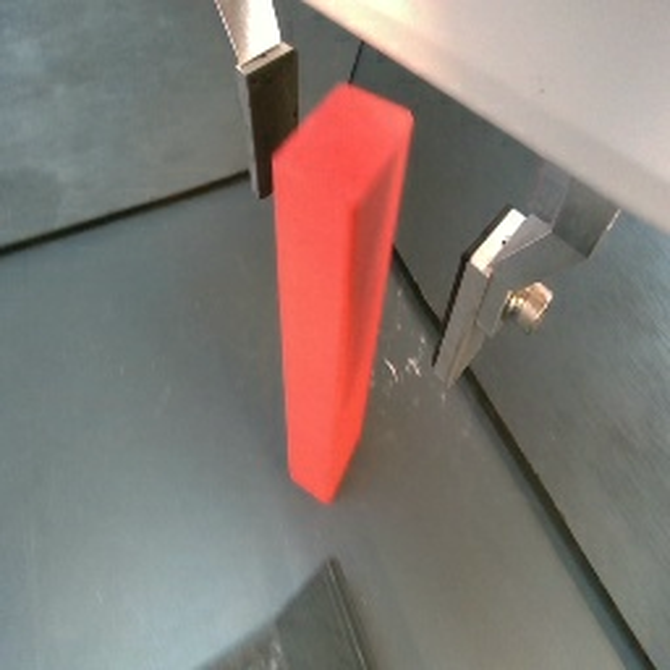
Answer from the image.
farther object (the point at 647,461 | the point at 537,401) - the point at 537,401
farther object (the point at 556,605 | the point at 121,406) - the point at 121,406
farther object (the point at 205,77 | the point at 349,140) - the point at 205,77
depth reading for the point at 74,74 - 29 cm
